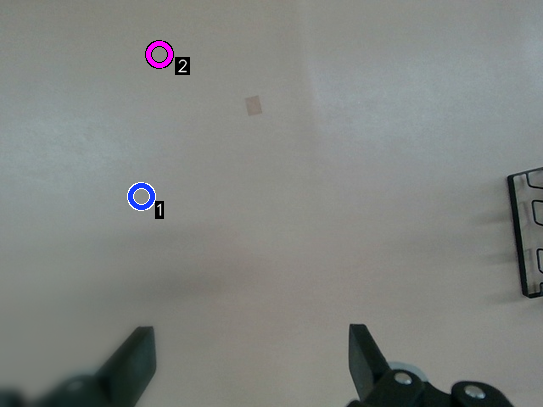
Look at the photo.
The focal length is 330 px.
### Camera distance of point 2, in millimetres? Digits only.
538

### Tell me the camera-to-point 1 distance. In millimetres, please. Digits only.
568

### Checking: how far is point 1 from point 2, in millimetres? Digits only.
238

